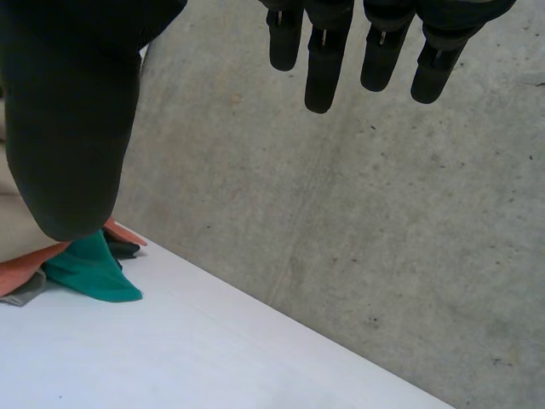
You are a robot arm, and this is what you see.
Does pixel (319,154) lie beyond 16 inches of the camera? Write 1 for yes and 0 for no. 1
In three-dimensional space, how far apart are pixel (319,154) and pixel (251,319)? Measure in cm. 35.7 centimeters
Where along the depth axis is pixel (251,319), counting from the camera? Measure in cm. 63.6 centimeters
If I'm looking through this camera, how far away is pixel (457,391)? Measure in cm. 58.1 centimeters
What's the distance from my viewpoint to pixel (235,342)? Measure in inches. 20.9 inches
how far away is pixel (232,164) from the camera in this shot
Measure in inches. 31.2 inches
